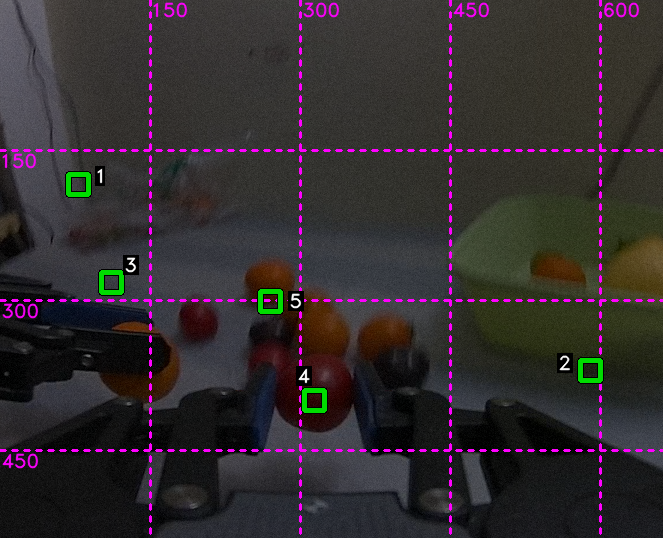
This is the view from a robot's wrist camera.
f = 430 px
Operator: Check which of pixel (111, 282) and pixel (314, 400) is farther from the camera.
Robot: pixel (111, 282)
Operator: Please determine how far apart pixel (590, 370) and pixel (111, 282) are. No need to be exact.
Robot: 46 centimeters
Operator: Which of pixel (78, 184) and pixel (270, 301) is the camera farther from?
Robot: pixel (78, 184)
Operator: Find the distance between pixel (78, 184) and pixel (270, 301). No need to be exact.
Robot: 74 centimeters
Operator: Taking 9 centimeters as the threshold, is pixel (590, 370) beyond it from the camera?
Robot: yes
